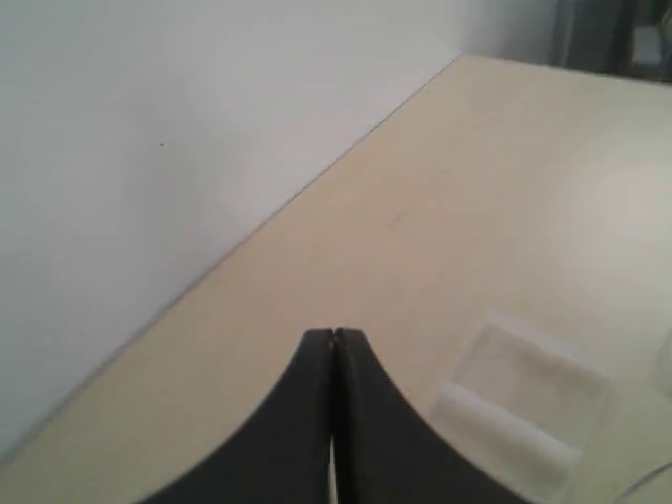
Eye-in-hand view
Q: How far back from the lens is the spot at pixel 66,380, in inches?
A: 19.5 in.
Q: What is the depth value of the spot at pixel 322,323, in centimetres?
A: 52.3 cm.
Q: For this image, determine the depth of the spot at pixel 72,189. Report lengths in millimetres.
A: 433 mm.
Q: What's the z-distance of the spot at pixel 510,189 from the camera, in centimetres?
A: 63.8 cm.
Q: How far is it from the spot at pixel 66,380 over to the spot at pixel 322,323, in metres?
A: 0.248 m.
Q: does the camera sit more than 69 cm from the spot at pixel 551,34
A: Yes.
